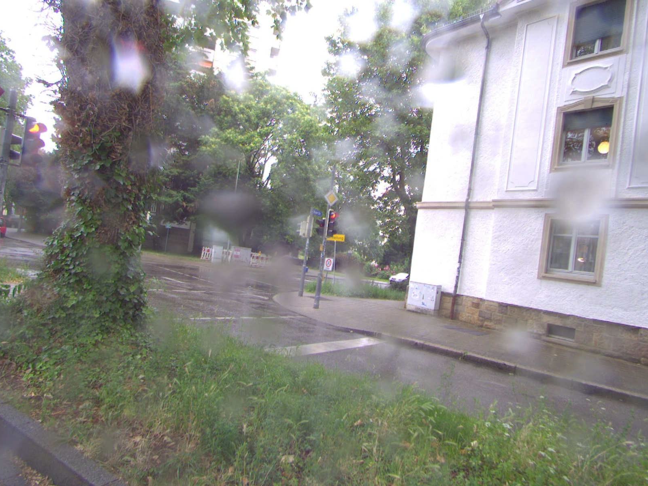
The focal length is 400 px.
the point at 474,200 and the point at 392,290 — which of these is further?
the point at 392,290

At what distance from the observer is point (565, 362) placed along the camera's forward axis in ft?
28.1

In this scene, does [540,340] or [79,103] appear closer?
[79,103]

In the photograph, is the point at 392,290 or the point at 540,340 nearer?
the point at 540,340

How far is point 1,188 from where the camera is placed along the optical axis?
22.4ft

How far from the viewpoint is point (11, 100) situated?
268 inches

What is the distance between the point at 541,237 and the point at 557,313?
2.11m

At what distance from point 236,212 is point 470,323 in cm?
2619

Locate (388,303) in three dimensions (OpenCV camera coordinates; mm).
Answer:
(2607, 2395, 16221)

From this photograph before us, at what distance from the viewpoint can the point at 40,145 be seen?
23.1ft

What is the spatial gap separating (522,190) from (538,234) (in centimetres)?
137

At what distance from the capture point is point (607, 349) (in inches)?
395

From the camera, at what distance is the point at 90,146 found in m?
4.17

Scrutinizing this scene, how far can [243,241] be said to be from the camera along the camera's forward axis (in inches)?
1590

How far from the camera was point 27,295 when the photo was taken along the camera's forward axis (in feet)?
25.1

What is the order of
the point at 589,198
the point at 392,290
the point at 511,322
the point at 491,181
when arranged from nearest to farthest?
the point at 589,198, the point at 511,322, the point at 491,181, the point at 392,290

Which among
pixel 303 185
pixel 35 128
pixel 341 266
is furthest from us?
pixel 341 266

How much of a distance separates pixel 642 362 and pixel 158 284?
1089 centimetres

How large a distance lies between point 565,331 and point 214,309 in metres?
9.47

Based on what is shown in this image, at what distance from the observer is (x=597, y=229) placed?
1110 centimetres

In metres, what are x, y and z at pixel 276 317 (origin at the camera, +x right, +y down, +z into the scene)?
(-1.22, 1.85, 10.28)

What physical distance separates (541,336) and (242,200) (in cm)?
2740

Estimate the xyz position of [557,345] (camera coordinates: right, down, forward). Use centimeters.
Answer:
(626, 266, 1071)
